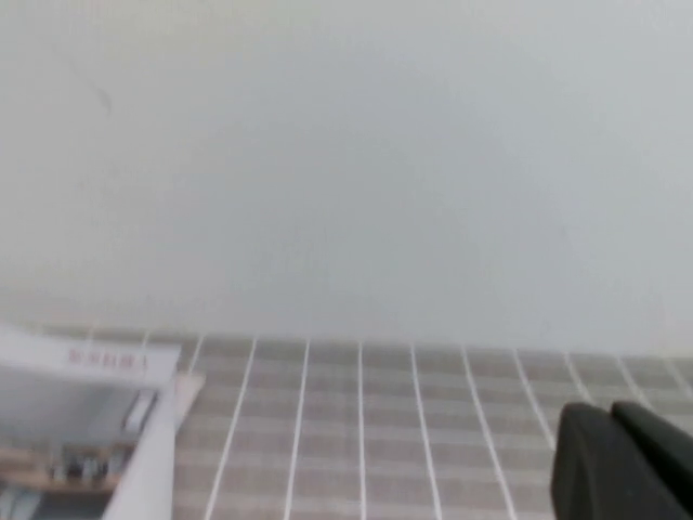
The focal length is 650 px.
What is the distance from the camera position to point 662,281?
501mm

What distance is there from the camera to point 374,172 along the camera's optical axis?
0.467m

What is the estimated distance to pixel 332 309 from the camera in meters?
0.514

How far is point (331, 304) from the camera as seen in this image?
0.512m

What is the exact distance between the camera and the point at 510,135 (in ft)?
1.489

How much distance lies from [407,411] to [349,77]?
227mm

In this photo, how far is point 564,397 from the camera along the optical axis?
0.473 m

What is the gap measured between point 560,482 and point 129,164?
416 millimetres

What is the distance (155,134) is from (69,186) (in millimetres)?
76

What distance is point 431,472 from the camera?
0.393 m

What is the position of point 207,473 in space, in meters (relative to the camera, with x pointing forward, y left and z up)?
(0.377, 0.078, -0.114)

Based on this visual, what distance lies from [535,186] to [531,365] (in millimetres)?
137

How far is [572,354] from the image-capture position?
0.523 metres

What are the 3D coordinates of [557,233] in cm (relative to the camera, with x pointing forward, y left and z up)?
(48.4, -15.6, 3.0)

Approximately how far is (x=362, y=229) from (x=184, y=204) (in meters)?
0.131

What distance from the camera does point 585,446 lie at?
0.100 m

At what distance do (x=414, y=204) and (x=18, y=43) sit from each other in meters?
0.290

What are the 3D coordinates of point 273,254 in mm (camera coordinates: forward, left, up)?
(496, 54, 16)
